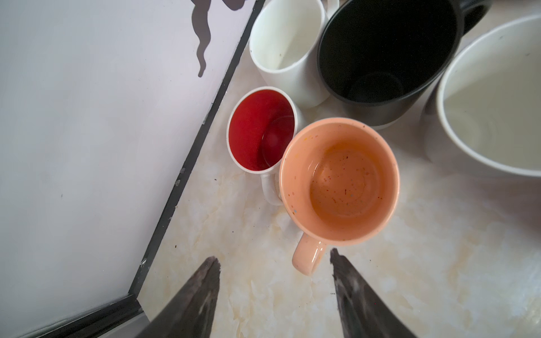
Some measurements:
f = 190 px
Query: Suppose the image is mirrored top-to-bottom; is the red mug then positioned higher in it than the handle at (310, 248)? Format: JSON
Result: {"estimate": "no"}
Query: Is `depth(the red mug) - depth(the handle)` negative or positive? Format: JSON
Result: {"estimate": "positive"}
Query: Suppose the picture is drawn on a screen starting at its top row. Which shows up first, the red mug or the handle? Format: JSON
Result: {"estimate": "the red mug"}
